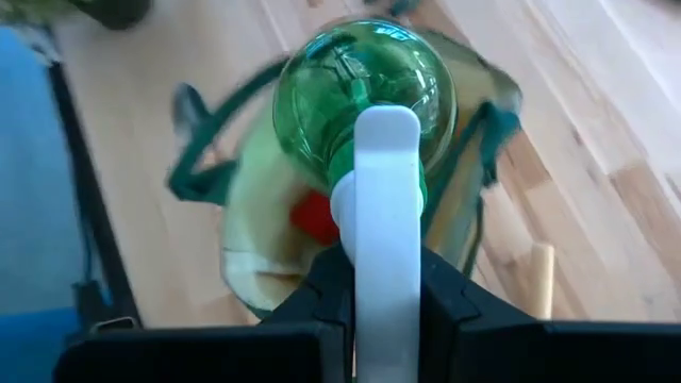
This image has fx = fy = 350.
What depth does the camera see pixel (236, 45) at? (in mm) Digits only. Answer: 359
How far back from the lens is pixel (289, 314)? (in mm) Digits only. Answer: 61
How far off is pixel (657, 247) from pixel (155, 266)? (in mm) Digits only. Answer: 448
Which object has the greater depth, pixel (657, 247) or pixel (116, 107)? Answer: pixel (116, 107)
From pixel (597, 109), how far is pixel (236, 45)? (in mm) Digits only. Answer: 359
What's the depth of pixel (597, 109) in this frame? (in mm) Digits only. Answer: 319
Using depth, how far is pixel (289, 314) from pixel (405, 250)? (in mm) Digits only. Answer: 27
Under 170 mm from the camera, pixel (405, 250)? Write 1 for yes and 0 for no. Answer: 1
